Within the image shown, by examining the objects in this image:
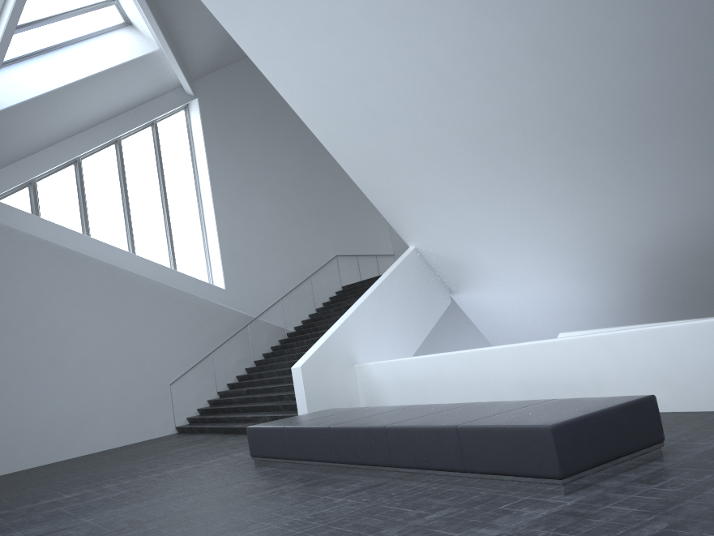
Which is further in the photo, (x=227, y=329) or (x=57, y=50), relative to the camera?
(x=227, y=329)

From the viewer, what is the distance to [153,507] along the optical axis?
846cm

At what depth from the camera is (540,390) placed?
1086cm

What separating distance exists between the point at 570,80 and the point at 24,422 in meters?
13.3

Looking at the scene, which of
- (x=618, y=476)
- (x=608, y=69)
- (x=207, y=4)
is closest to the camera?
(x=618, y=476)

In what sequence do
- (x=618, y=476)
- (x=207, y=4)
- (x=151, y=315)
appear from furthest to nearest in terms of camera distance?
1. (x=151, y=315)
2. (x=207, y=4)
3. (x=618, y=476)

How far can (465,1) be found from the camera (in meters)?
9.69

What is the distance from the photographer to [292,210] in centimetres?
2384

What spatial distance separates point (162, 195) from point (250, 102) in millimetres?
4750

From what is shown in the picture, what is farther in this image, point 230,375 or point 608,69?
point 230,375

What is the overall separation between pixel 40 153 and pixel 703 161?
47.8ft

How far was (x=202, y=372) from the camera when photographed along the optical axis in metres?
19.8

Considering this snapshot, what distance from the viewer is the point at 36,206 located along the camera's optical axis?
1758cm

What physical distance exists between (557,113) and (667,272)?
4.25 meters

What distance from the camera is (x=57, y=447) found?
16343 mm

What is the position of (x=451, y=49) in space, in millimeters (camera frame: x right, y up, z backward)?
(1421, 3281, -10732)

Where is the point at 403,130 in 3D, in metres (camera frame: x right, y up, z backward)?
(0.88, 2.61, -13.58)

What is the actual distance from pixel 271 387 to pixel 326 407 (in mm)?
3809

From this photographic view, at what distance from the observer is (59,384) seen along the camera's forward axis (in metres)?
16.7

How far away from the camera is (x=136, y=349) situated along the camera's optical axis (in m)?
18.4

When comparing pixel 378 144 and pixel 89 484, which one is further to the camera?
pixel 378 144

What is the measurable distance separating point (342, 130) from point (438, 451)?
918 cm

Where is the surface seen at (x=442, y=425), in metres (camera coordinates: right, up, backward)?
(0.84, -1.53, -7.03)
